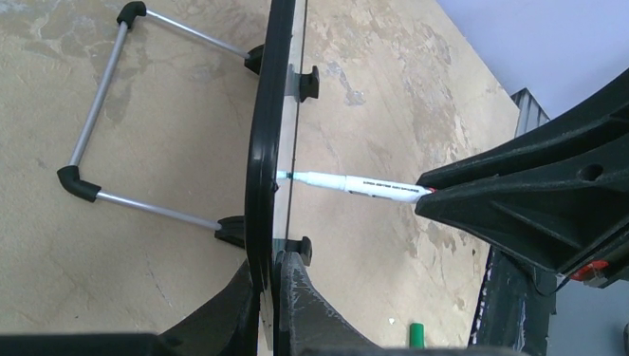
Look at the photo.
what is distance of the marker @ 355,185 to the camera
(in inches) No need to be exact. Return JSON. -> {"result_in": 9}
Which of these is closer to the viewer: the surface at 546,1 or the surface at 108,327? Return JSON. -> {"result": "surface at 108,327"}
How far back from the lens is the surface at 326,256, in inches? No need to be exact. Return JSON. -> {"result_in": 13}
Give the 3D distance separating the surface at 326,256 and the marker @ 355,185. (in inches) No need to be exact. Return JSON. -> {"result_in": 5}
